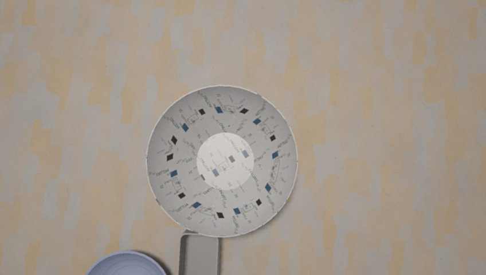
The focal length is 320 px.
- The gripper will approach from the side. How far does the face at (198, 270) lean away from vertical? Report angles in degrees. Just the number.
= 90
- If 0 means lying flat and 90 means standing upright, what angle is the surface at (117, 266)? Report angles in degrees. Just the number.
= 36
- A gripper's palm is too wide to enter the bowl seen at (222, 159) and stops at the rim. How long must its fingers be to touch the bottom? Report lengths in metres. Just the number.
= 0.084
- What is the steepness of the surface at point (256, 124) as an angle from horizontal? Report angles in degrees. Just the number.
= 57
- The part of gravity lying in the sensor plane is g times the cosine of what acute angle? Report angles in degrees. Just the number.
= 84
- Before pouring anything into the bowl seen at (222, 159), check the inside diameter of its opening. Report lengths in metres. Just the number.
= 0.180
